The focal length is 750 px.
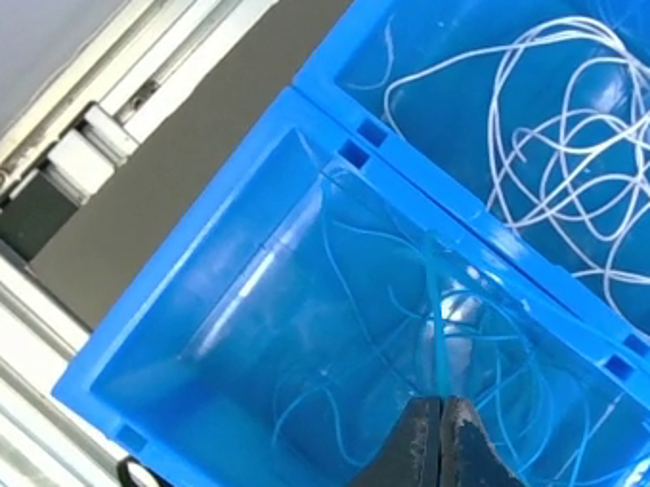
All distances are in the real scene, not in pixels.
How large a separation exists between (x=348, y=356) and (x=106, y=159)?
17.2cm

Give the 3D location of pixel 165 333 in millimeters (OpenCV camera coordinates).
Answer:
(-71, 41, 348)

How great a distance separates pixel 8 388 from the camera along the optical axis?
0.42 meters

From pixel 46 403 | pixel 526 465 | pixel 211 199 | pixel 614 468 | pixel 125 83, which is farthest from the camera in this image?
pixel 125 83

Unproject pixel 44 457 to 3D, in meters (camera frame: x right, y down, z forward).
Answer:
(-0.148, 0.115, 0.412)

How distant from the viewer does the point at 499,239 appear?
0.29 m

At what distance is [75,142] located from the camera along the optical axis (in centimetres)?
44.0

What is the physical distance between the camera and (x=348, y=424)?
15.73 inches

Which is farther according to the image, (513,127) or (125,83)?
(125,83)

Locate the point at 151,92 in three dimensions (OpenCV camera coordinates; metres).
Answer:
(-0.094, -0.082, 0.443)

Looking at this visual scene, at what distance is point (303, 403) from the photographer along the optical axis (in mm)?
402

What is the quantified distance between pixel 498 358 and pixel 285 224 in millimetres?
134

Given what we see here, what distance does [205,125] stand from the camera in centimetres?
41.8

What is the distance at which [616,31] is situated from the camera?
1.257 ft

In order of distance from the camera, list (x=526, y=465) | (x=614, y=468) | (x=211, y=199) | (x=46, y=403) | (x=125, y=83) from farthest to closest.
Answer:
1. (x=125, y=83)
2. (x=46, y=403)
3. (x=526, y=465)
4. (x=614, y=468)
5. (x=211, y=199)

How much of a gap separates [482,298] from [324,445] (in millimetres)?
117

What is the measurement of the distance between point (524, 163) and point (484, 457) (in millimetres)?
312

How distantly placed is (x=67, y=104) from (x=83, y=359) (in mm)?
199

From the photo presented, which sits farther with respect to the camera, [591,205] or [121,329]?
[591,205]

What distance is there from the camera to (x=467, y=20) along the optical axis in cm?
40.3

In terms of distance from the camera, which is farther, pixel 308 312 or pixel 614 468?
pixel 308 312

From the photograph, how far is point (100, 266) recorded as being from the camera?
41.9 cm

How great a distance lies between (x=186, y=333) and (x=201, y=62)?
0.502ft
